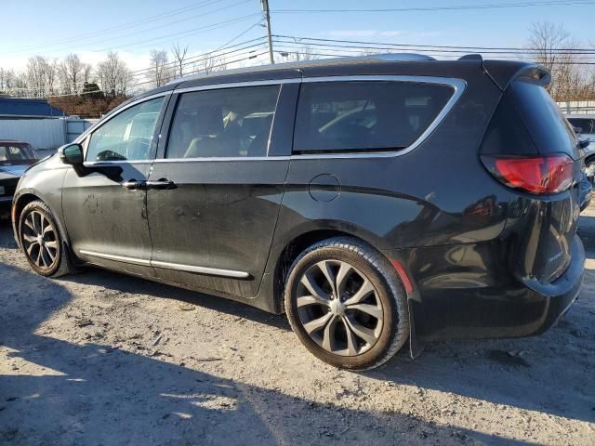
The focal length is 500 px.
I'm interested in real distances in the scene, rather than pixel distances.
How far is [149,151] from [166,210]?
0.57 m

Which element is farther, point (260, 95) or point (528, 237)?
point (260, 95)

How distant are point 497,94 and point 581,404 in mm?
1800

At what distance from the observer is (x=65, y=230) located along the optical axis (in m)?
4.78

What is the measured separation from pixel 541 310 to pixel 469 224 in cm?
61

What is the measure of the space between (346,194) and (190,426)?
61.4 inches

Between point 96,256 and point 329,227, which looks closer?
point 329,227

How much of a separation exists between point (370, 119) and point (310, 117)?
0.44 meters

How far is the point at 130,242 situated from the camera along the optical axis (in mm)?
4199

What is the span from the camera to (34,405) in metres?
2.86

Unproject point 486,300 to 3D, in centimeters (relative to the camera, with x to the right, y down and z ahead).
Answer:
(103, 42, 274)

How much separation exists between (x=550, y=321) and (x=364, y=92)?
1.69 meters

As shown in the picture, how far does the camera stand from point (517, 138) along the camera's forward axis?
267 cm

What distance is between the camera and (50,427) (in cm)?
265

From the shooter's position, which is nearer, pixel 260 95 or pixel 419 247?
pixel 419 247

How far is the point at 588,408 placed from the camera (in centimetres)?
279

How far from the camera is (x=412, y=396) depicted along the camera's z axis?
294cm

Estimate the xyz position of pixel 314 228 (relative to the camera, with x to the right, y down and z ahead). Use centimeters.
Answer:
(11, 3, 312)

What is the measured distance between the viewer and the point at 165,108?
4.04m

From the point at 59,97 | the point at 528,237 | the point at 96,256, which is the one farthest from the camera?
the point at 59,97

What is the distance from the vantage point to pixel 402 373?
126 inches

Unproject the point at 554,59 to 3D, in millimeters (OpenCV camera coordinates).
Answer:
(17433, -11065, 34000)

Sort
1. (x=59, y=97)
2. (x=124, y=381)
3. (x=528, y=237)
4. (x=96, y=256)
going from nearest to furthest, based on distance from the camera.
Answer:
(x=528, y=237)
(x=124, y=381)
(x=96, y=256)
(x=59, y=97)
